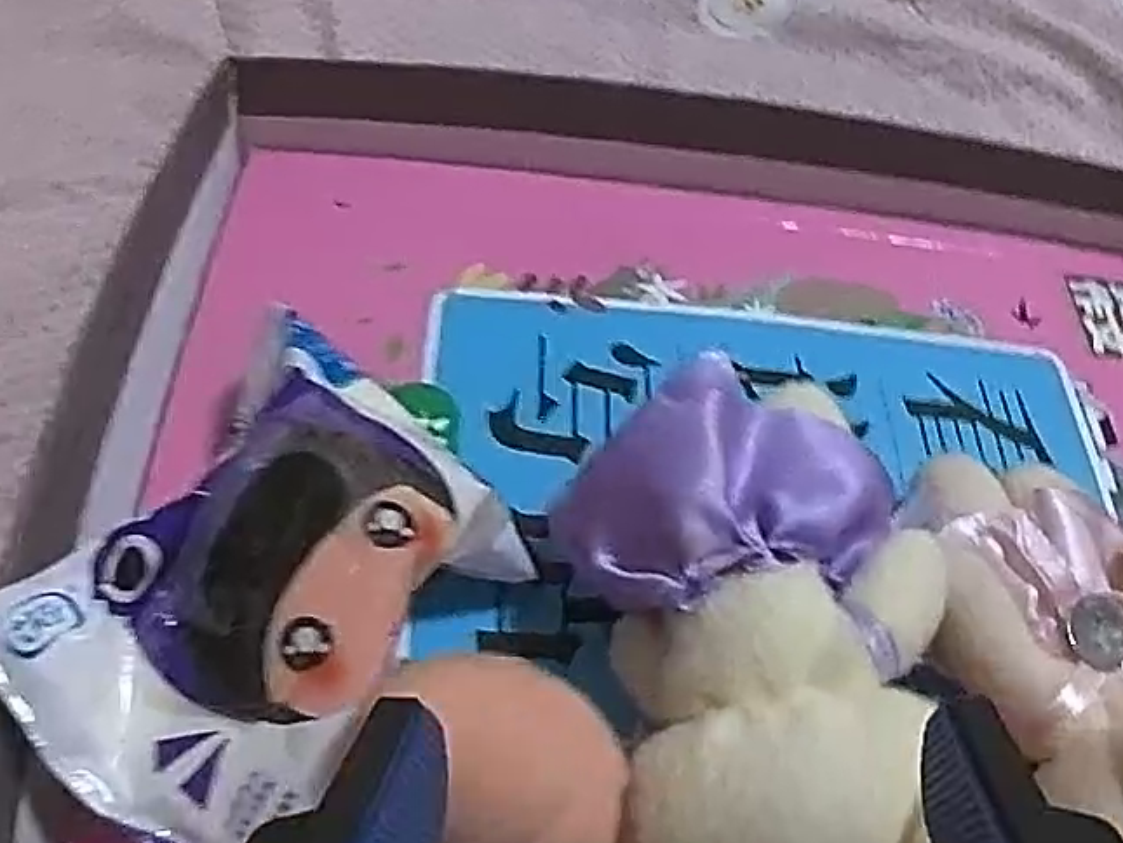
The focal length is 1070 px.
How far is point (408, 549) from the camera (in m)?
0.165
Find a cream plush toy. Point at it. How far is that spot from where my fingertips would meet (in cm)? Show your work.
Where the fingertips would meet: at (689, 721), depth ≈ 13.1 cm
Cream plush toy: at (737, 533), depth ≈ 17.8 cm
Ahead = object depth − fingertip depth = 17.8 − 13.1 = 4.7 cm
Right of the fingertips ≈ 0.8 cm
Down from the fingertips ≈ -2.0 cm
Total distance = √(ahead² + right² + down²) = √(4.7² + 0.8² + (-2.0)²) = 5.2 cm
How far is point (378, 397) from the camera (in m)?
0.190
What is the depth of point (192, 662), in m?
0.154
